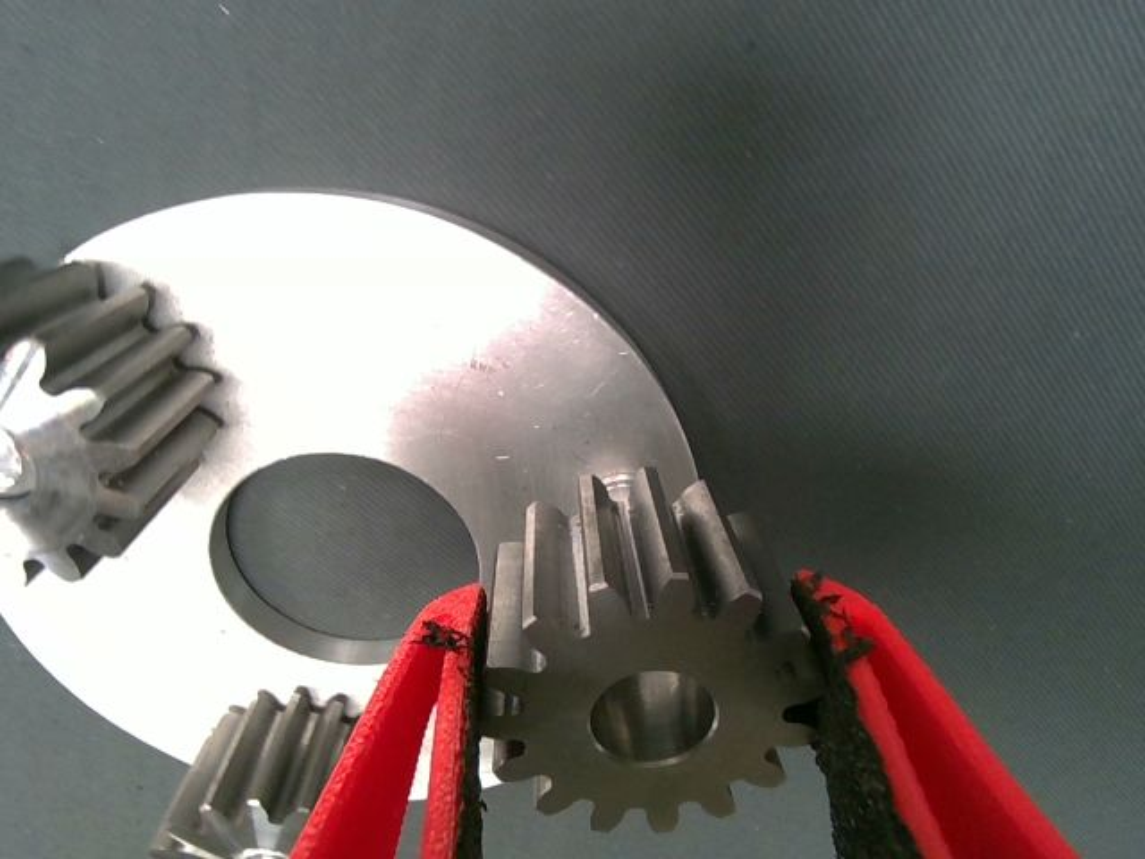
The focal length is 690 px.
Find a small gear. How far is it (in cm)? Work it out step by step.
Location: (650, 654)
Endpoints: (489, 649), (807, 649)
Apparent size = 807 - 489 = 318 px
Actual size ~ 3.7 cm
Depth = focal length * actual size / apparent size = 690 * 3.7 / 318 = 8.0 cm
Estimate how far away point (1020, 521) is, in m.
0.142
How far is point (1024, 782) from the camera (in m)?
0.172
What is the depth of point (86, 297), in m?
0.102
